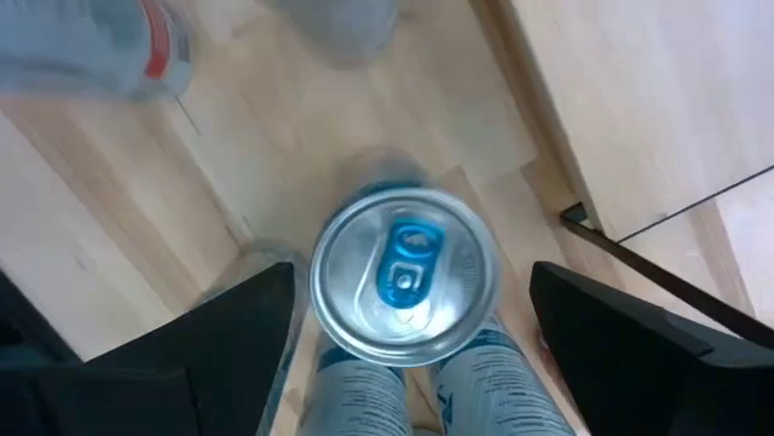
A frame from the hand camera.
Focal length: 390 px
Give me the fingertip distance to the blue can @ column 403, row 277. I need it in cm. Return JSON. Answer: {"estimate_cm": 0.7}
